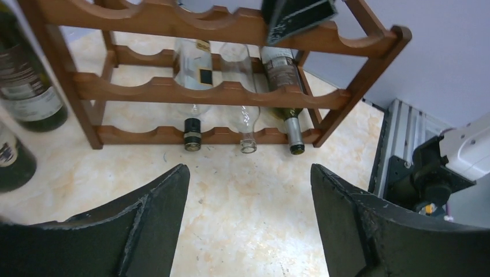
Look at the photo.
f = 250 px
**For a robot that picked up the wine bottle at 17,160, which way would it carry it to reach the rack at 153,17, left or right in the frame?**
Right.

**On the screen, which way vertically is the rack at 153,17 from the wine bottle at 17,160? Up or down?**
Up.

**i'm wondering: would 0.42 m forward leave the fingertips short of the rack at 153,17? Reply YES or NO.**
NO.

